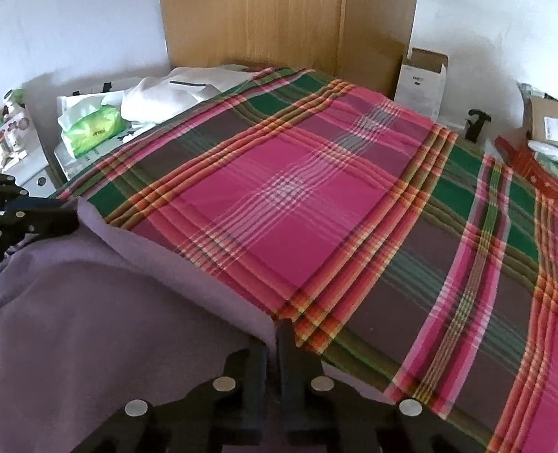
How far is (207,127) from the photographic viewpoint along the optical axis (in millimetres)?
258

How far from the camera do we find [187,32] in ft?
2.842

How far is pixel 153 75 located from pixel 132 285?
126.6 cm

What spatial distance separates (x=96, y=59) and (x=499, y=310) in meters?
1.318

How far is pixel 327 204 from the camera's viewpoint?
0.193 metres

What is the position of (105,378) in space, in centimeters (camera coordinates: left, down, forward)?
(8.5, 7.2, 10.4)

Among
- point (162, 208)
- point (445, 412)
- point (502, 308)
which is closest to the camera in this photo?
point (445, 412)

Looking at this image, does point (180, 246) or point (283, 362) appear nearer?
point (283, 362)

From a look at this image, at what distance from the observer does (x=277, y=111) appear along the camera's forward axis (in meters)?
0.283

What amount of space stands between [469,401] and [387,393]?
0.051m

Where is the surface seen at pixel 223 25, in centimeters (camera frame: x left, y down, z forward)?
(17.5, -66.3, 74.3)

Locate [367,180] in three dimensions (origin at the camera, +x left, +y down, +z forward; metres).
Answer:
(-0.068, -0.036, 0.212)

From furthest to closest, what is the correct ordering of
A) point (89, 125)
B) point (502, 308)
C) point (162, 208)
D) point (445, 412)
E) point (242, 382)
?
point (89, 125), point (162, 208), point (502, 308), point (445, 412), point (242, 382)

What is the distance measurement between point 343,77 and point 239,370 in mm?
774

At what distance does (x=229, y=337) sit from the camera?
123 mm

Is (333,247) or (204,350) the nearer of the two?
(204,350)

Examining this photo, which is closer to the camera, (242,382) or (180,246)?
(242,382)

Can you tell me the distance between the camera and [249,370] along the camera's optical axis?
83 millimetres

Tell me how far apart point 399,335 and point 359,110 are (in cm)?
25.1

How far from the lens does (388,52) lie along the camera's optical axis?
2.616 feet

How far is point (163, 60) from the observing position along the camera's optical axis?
3.442ft

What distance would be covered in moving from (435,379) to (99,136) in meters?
0.649

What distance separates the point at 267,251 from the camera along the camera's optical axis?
6.54 inches
